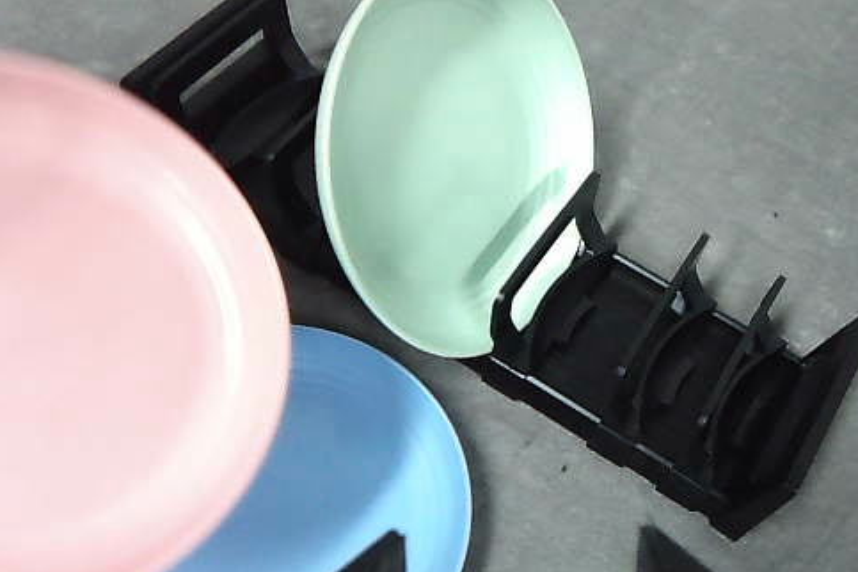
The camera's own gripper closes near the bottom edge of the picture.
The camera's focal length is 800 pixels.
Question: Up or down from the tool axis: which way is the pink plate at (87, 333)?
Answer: down

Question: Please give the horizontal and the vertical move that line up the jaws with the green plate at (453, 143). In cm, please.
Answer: left by 3.4 cm and up by 2.8 cm

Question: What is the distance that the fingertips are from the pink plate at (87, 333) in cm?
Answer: roughly 25.3 cm

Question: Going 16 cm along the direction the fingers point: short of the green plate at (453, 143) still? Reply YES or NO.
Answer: YES

